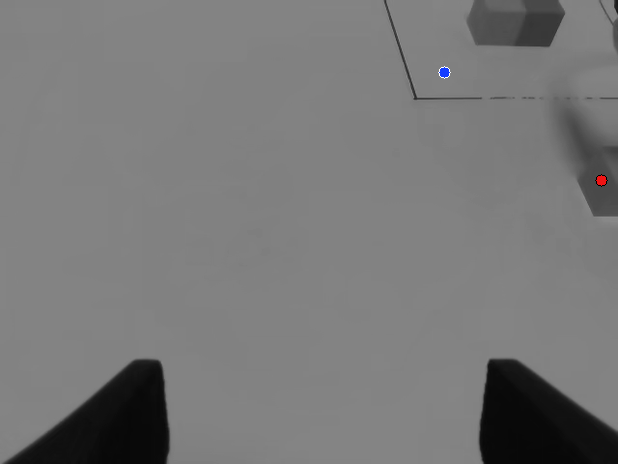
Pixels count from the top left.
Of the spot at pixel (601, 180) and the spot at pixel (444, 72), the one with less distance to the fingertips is the spot at pixel (601, 180).
